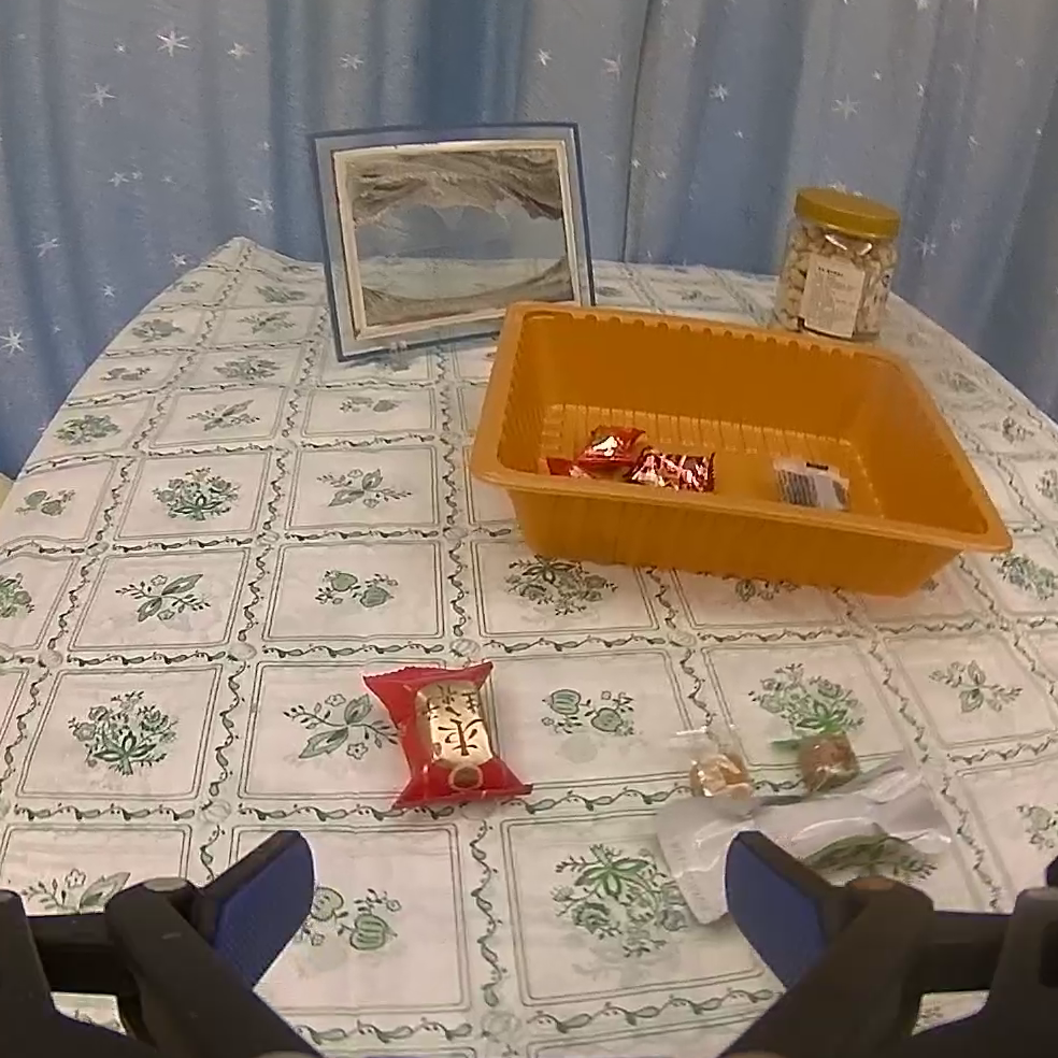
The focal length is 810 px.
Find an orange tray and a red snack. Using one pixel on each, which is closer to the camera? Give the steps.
Orange tray: at (735, 392), depth: about 50.1 cm
Red snack: at (437, 709), depth: about 29.3 cm
Compare the depths: 29.3 < 50.1
Answer: red snack
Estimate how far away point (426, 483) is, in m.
0.45
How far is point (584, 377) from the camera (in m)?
0.51
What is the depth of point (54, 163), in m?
0.64
